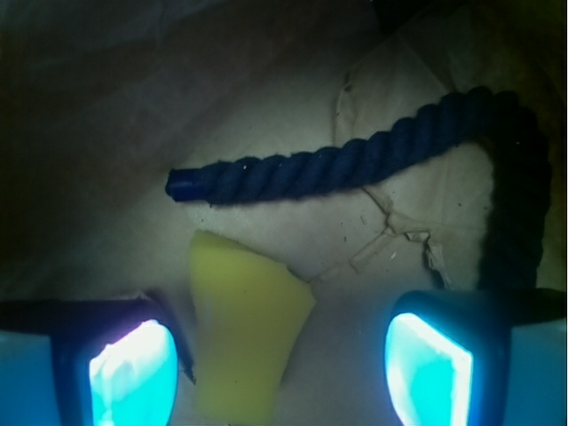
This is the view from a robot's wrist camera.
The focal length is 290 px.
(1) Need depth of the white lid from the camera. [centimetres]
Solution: not in frame
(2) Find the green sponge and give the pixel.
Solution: (x=244, y=324)
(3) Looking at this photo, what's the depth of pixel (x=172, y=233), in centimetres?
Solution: 11.8 cm
